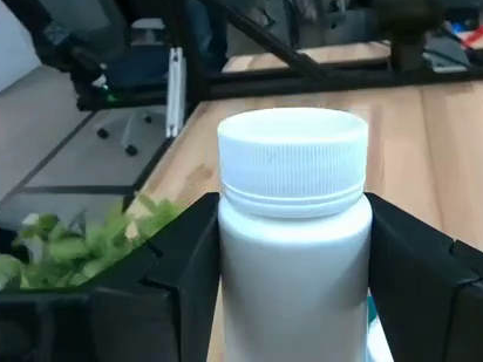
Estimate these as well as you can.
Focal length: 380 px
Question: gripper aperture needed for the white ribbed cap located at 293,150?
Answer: 3.1 cm

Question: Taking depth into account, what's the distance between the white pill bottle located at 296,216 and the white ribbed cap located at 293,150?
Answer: 1.4 cm

